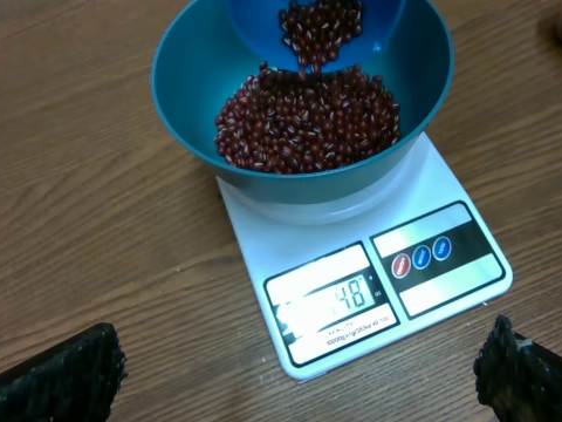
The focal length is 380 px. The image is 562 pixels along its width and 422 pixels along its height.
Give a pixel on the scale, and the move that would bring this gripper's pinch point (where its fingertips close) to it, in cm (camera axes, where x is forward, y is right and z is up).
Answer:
(454,276), offset (13.0, 10.0, -0.6)

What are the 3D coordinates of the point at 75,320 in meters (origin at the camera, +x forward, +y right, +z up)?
(0.266, -0.138, -0.074)

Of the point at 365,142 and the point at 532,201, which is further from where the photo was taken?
the point at 532,201

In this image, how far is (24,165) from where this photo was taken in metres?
0.338

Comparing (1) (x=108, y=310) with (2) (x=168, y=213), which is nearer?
(1) (x=108, y=310)

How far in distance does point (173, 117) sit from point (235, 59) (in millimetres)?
88

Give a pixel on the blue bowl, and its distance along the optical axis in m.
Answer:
(185, 87), 0.245 m

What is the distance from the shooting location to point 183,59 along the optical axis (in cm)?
24.2

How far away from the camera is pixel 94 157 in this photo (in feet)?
1.085

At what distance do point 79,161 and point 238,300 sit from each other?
19.0 centimetres

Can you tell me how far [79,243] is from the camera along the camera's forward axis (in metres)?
0.293

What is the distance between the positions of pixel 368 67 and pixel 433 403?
8.82 inches

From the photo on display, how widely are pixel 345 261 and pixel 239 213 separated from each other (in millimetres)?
79

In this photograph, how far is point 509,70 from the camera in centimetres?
31.0

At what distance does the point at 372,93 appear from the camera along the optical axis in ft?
0.827

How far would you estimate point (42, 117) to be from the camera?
36.2 centimetres

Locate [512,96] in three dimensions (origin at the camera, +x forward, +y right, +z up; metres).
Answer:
(0.298, 0.190, 0.094)

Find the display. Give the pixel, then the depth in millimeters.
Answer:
(330,301), 228 millimeters

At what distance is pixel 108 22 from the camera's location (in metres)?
0.415

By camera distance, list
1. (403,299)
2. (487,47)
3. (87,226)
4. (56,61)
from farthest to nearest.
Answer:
(56,61) > (487,47) > (87,226) > (403,299)
